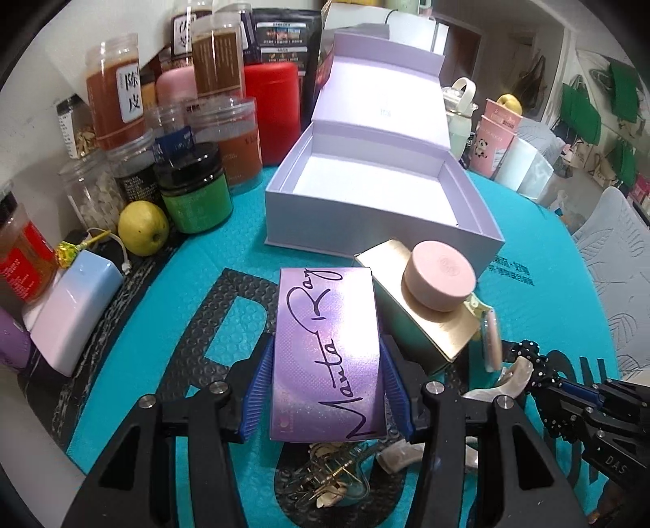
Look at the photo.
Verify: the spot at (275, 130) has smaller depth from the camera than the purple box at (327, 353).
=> no
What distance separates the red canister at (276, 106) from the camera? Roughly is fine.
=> approx. 0.27 metres
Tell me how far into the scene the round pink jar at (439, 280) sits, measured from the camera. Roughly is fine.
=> approx. 0.14 metres
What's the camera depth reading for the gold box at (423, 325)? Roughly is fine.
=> approx. 0.15 metres
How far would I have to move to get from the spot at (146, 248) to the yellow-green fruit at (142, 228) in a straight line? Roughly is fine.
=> approx. 0.02 metres
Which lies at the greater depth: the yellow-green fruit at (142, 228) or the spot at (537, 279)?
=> the spot at (537, 279)
